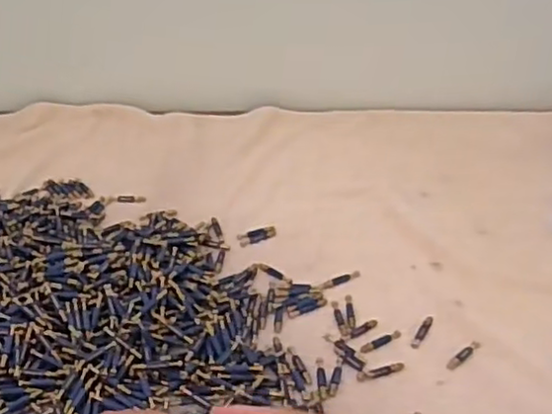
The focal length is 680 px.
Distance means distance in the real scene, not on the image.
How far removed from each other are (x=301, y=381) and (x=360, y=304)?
10.9 centimetres

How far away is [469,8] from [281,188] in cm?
31.8

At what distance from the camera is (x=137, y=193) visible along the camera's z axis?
735mm

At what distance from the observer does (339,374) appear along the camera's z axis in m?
0.559

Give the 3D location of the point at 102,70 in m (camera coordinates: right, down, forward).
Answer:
(-0.255, -0.200, 0.986)

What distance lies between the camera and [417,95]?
942mm

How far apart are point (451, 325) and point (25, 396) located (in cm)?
36.0

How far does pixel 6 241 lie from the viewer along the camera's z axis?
614 mm

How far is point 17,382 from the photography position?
489 mm

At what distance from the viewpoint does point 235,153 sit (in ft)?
2.642

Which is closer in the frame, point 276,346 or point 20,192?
point 276,346

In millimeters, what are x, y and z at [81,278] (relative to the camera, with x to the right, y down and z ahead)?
(-170, 61, 573)

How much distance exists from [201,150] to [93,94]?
0.279 meters

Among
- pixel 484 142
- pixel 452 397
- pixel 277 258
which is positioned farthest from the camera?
pixel 484 142

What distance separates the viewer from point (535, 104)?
0.909 meters

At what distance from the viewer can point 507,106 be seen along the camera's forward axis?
91.4 cm

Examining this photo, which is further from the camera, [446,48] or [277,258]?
[446,48]

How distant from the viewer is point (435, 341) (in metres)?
0.600

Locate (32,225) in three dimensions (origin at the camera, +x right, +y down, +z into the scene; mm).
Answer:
(-242, 16, 643)

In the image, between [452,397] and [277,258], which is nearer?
[452,397]

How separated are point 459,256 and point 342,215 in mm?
116

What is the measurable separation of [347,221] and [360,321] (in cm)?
14.3

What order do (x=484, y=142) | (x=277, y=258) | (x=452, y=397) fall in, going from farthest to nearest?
(x=484, y=142) > (x=277, y=258) > (x=452, y=397)
